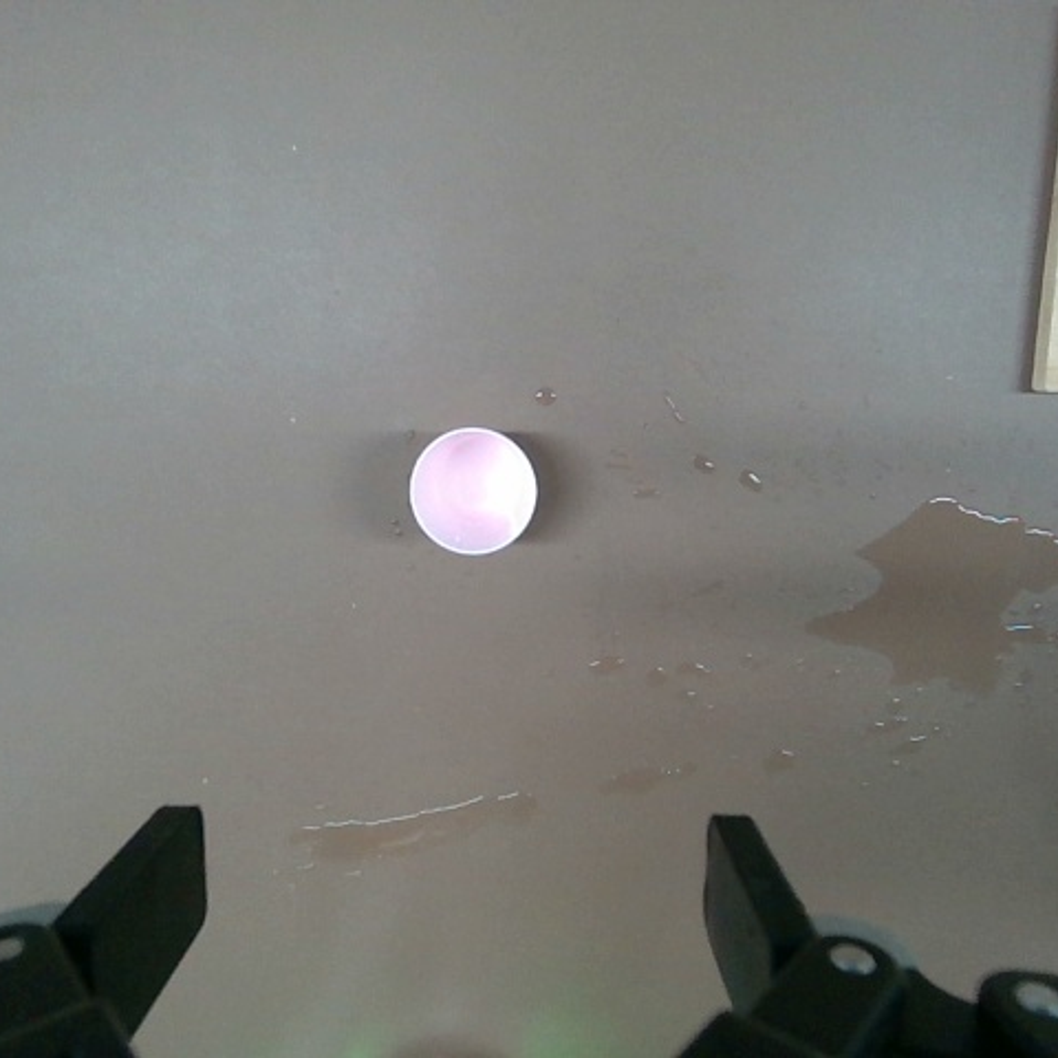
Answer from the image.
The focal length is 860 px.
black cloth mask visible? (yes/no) no
